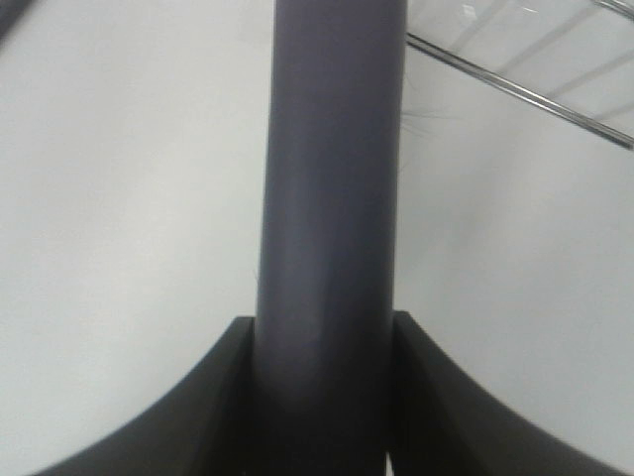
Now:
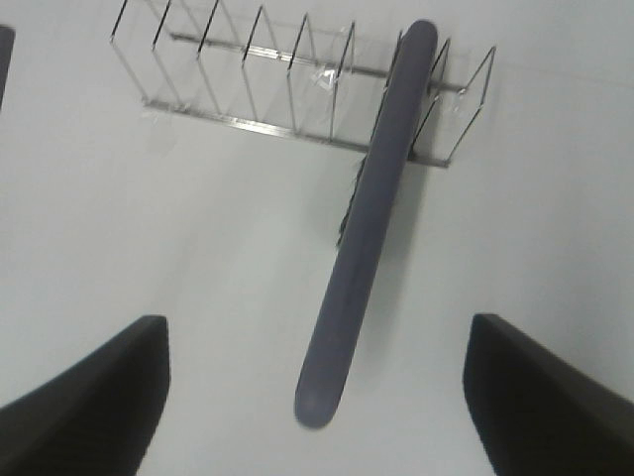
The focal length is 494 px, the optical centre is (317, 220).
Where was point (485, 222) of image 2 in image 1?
[632, 222]
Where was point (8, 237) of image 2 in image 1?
out of view
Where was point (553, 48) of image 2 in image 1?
out of view
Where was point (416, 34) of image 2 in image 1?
out of view
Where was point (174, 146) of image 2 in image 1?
[240, 29]
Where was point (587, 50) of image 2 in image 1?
out of view
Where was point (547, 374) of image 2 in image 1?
on the gripper
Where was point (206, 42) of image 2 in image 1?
out of view
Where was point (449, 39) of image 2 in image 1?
out of view
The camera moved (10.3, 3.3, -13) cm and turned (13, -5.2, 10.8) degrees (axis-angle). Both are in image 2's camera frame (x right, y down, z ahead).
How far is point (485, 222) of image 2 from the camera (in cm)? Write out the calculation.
Match in image 1: (632, 222)
Lens distortion: small
Corrected for the turn = (632, 222) rotated by (-13, 5.2, -10.8) degrees = (709, 270)
Disparity in x = 709 - 485 = 224 px
Pixels from centre = 709 - 317 = 392 px
Depth = (focal length × move right - pixels from centre × move ahead) / disparity = (494 × 10.3 - 392 × (-13)) / 224 = (5088.2 - (-5096)) / 224 = 10184.2 / 224 = 45.5 cm
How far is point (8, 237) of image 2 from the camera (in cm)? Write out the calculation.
Match in image 1: out of view, so can't triangulate
Estimated depth ≈ 46.3 cm
